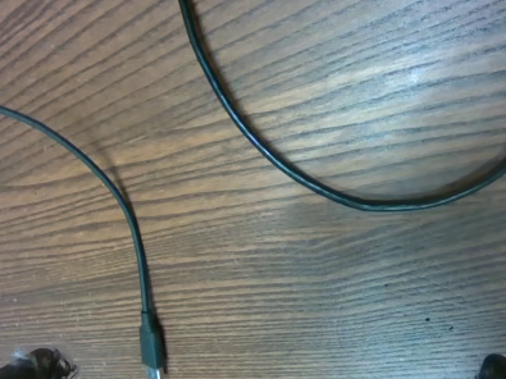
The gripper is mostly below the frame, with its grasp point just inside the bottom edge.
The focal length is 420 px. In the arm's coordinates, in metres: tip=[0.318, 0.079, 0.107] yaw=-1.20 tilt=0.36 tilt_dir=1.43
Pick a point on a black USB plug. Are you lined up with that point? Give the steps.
Black USB plug: pixel (154, 356)
Going straight down, the gripper lands at: (353, 236)
Error right in the image ~ -0.117 m
Error up in the image ~ -0.088 m
Image right, in the arm's axes = (cos(yaw), sin(yaw)) = (cos(-1.20), sin(-1.20)) = (0.362, -0.932)
Image up, in the arm's axes = (-sin(yaw), cos(yaw)) = (0.932, 0.362)
Move = error right * image right + error up * image up = -0.117 * (0.362, -0.932) + (-0.088) * (0.932, 0.362) = (-0.124, 0.077) m
Target = tip + move = (0.318, 0.079) + (-0.124, 0.077) = (0.194, 0.156) m
Length of the move = sqrt((-0.124)**2 + 0.077**2) = 0.146 m
Lined up (within 0.02 m)? 0.146 >= 0.02, so no
